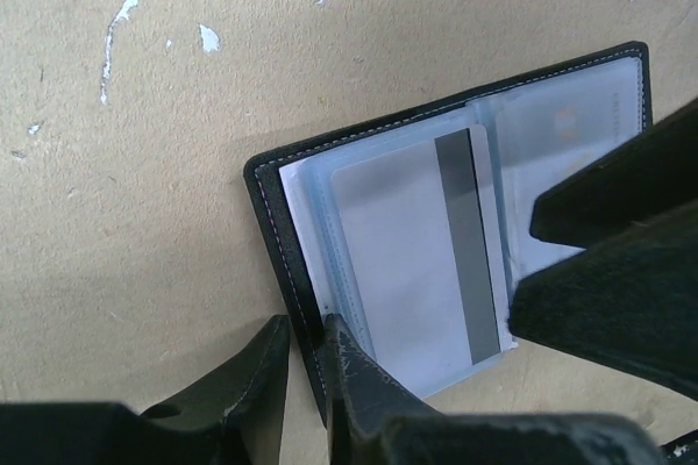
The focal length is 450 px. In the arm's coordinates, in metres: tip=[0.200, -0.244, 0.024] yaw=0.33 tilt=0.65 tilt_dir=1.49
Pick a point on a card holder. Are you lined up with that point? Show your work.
Card holder: pixel (393, 217)
Where the gripper would land if it went straight down: (306, 324)
Gap right in the picture ~ 0.028 m
Gap up in the picture ~ 0.035 m
Picture right, in the arm's axes = (cos(yaw), sin(yaw)) = (cos(0.33), sin(0.33)) = (0.946, 0.324)
Picture up, in the arm's axes = (-sin(yaw), cos(yaw)) = (-0.324, 0.946)
Move = gap right * picture right + gap up * picture up = 0.028 * (0.946, 0.324) + 0.035 * (-0.324, 0.946) = (0.015, 0.042) m
Goal = tip + move = (0.200, -0.244) + (0.015, 0.042) = (0.215, -0.202) m
Length of the move = sqrt(0.015**2 + 0.042**2) = 0.045 m
Lined up (within 0.02 m)? 0.045 >= 0.02, so no
